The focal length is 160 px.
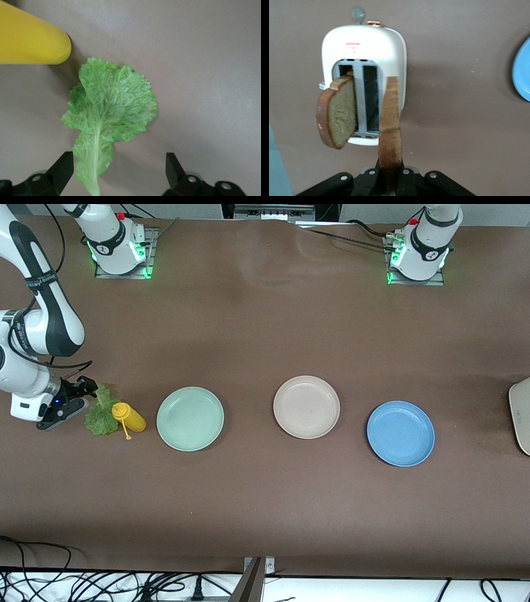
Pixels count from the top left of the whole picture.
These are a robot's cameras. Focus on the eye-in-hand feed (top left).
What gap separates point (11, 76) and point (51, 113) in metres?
0.075

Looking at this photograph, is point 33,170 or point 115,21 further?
point 33,170

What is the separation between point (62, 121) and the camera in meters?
0.209

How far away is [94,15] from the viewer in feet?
0.647

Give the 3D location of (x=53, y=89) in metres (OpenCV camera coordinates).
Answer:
(-0.108, -0.013, 0.218)

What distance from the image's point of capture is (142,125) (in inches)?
8.17

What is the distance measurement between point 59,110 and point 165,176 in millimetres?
186

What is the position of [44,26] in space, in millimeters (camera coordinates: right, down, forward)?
(-83, -69, 150)

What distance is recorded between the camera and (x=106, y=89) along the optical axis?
19.6cm

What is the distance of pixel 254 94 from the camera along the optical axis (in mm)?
210

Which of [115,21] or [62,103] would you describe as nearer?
[115,21]

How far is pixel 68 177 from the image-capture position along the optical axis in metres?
0.137

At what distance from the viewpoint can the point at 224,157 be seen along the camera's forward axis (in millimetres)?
229

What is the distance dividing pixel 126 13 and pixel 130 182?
0.788 ft

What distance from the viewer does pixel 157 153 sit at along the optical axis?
0.232 metres

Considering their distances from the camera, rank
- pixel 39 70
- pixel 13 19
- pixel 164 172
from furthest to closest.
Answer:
pixel 164 172, pixel 39 70, pixel 13 19

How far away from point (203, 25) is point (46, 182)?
22.5cm
